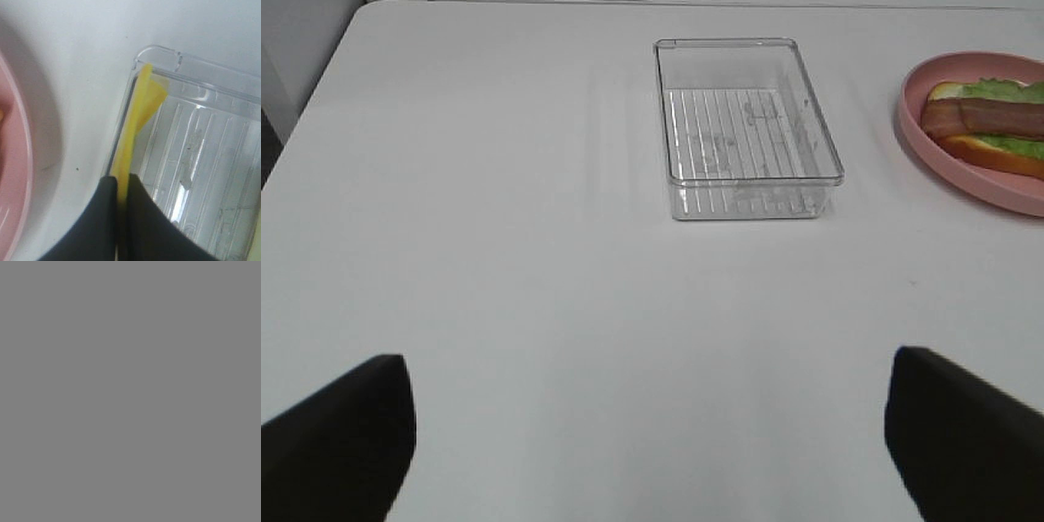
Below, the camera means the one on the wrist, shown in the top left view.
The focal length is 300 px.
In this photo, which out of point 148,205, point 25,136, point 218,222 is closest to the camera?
point 148,205

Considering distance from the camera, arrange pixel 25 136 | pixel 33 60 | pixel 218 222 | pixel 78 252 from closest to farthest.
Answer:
1. pixel 78 252
2. pixel 25 136
3. pixel 33 60
4. pixel 218 222

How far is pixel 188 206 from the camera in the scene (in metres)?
0.20

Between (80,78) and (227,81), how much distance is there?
90mm

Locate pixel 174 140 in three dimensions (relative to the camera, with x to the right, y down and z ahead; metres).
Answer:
(0.027, 0.006, 0.191)

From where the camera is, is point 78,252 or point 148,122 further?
point 148,122

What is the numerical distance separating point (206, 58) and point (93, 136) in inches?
3.29

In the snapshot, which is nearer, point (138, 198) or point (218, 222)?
point (138, 198)

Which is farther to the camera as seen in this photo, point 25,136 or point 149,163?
point 149,163

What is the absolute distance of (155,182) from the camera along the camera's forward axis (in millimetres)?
192

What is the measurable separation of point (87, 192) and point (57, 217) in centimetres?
2.4

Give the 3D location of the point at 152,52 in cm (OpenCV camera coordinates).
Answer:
(1.3, -4.7, 18.4)

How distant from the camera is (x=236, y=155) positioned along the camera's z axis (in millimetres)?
197

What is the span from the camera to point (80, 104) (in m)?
0.18

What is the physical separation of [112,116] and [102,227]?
4.29 inches

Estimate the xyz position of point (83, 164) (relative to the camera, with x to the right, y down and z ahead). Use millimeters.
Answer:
(-29, 21, 187)

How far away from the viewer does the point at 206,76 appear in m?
0.19

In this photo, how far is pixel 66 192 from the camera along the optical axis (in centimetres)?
18.8

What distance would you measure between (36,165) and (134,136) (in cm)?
6.2

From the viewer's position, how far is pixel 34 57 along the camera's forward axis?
17.6 centimetres

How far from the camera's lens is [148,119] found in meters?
0.19

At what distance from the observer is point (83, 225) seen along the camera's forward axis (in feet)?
0.27

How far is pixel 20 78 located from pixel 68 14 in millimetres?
47
